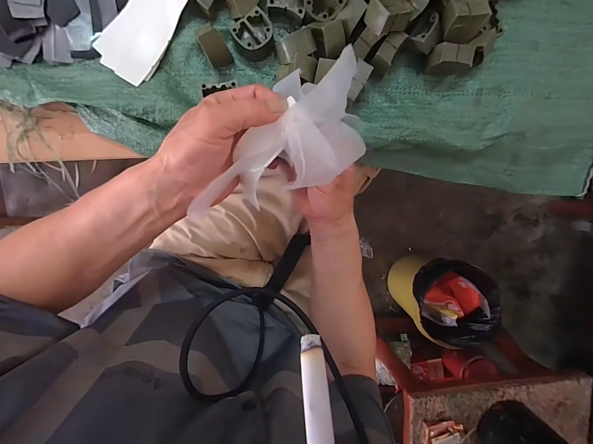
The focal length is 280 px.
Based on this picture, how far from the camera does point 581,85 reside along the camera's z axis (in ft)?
1.273

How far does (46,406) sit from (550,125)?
0.614 m

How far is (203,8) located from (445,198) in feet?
3.567

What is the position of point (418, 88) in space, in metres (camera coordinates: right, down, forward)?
(0.161, -0.177, 0.374)

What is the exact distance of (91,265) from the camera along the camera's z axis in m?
0.267

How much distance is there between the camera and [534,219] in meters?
1.171

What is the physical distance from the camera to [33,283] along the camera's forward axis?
9.94 inches

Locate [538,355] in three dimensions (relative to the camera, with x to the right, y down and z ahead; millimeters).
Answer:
(964, 534, 1127)

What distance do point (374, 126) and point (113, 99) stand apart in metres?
0.303

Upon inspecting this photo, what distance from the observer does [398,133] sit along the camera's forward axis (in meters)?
0.359

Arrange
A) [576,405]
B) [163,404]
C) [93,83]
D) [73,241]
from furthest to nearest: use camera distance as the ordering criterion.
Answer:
[576,405] → [93,83] → [73,241] → [163,404]

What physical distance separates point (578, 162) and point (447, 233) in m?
0.810

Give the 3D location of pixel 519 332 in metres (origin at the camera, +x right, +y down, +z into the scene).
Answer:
(0.950, 0.472, 1.204)

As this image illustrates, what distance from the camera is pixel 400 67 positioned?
1.207 feet

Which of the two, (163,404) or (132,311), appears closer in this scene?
(163,404)

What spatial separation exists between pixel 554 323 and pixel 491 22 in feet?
4.666

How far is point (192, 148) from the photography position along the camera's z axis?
0.216 m

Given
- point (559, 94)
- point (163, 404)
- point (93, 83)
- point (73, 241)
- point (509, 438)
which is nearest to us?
point (163, 404)

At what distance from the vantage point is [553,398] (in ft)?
2.375

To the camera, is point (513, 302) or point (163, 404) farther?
point (513, 302)

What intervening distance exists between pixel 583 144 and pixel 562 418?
750mm

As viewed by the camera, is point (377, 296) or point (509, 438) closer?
point (509, 438)

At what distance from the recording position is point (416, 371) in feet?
3.437
